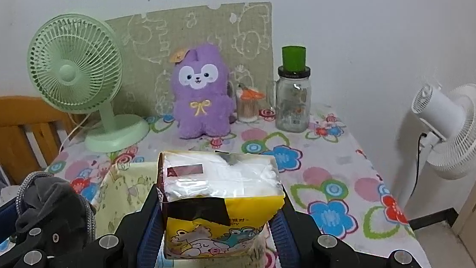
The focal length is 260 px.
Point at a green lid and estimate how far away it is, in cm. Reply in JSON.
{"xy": [294, 56], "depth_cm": 51.0}
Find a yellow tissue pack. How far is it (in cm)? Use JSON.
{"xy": [218, 198], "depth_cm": 9.0}
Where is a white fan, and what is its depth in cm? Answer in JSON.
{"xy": [443, 148], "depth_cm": 52.5}
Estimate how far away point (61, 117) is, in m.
0.703
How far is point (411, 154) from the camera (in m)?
0.760
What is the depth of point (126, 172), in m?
0.350
